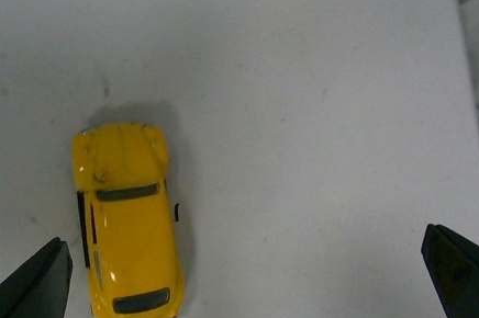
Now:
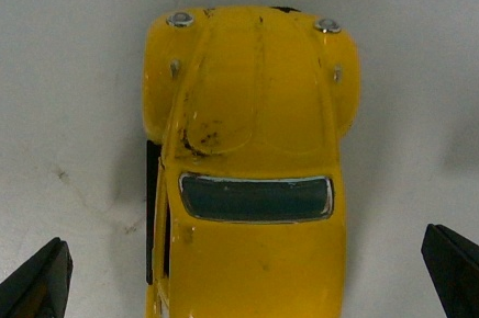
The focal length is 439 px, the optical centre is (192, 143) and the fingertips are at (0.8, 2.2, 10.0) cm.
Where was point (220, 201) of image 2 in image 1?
[113, 196]
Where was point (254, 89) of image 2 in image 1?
[120, 152]
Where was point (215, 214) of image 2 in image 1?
[112, 200]
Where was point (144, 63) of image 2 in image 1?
[71, 150]
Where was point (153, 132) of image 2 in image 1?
[79, 183]
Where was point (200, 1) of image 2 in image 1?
[93, 125]
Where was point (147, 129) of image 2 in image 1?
[76, 184]
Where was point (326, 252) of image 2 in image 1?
[160, 207]
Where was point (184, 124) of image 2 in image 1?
[93, 170]
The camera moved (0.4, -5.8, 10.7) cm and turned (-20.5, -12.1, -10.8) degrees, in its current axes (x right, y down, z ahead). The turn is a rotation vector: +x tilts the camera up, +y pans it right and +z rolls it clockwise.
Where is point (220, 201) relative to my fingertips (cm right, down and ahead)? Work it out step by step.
Match in image 1: (113, 196)
Lens distortion: small
With the camera's turn undone = (113, 196) rotated by (20.5, 12.1, 10.8) degrees = (213, 30)
Parallax in y = 30 - 201 = -171 px
Pixels from centre = 30 - 143 = -113 px
Depth = (focal length * move down - pixels from centre * move ahead) / parallax = (439 * (-5.8) - (-113) * 10.7) / (-171) = (-2546.2 - (-1209.1)) / (-171) = -1337.1 / (-171) = 7.8 cm
Right of the camera = (x - centre x) * depth / focal length = (220 - 192) * 7.8 / 439 = 0.5 cm
Down from the camera = (y - centre y) * depth / focal length = (201 - 143) * 7.8 / 439 = 1.0 cm
Offset = (right, down, depth) - fingertips = (0.5, 1.0, 7.8) - (0.8, 2.2, 10.0) = (-0.3, -1.2, -2.2) cm
Between the fingers? no
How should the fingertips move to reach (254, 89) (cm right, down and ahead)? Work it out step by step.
Match in image 1: (120, 152)
Lens distortion: small
With the camera's turn undone = (120, 152) rotated by (20.5, 12.1, 10.8) degrees = (227, -15)
Parallax in y = -15 - 89 = -104 px
Pixels from centre = -15 - 143 = -158 px
Depth = (focal length * move down - pixels from centre * move ahead) / parallax = (439 * (-5.8) - (-158) * 10.7) / (-104) = (-2546.2 - (-1690.6)) / (-104) = -855.6 / (-104) = 8.2 cm
Right of the camera = (x - centre x) * depth / focal length = (254 - 192) * 8.2 / 439 = 1.2 cm
Down from the camera = (y - centre y) * depth / focal length = (89 - 143) * 8.2 / 439 = -1.0 cm
Offset = (right, down, depth) - fingertips = (1.2, -1.0, 8.2) - (0.8, 2.2, 10.0) = (0.4, -3.2, -1.8) cm
Between the fingers? no
